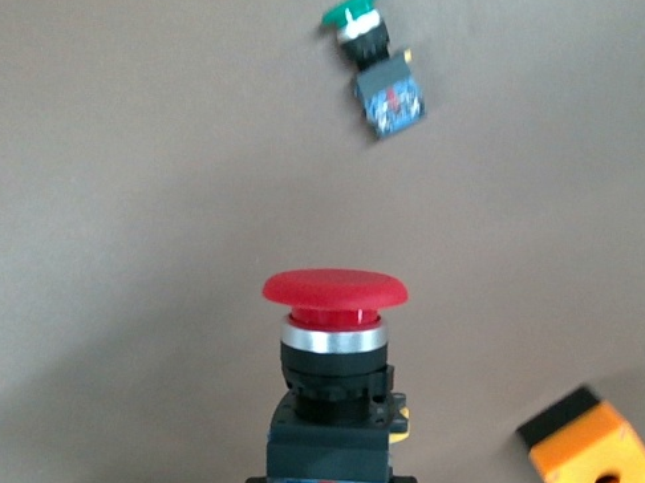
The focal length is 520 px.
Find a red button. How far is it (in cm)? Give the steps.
Position in the image: (332, 300)
Edge pixels: (268, 299), (406, 299)
Apparent size = 406 − 268 = 138 px
True size ≈ 3.9 cm
Depth = focal length × true size ÷ apparent size = 520 × 3.9 ÷ 138 = 14.7 cm
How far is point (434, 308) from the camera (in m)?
0.393
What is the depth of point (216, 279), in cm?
37.0
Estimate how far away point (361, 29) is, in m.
0.293
